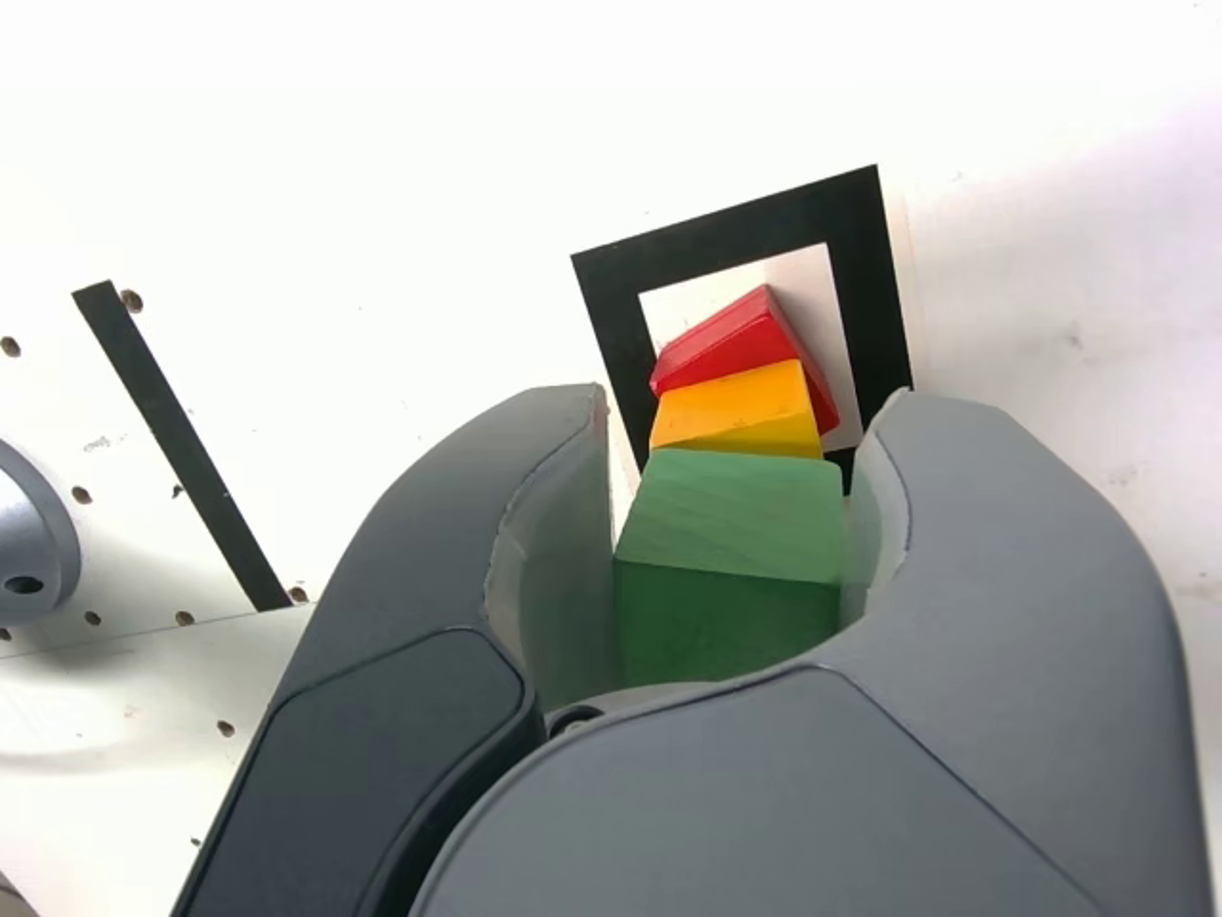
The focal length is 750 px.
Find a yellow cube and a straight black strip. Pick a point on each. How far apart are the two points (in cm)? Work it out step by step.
Yellow cube: at (757, 411), depth ≈ 18.3 cm
Straight black strip: at (100, 304), depth ≈ 28.2 cm
Difference in the image plane ≈ 23.5 cm
Depth difference = 28.2 - 18.3 = 9.9 cm
Straight-line distance = √(difference in the image plane² + depth difference²) = √(23.5² + 9.9²) = 25.5 cm
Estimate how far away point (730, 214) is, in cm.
23.2
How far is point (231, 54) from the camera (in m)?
0.236
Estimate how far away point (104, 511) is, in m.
0.324
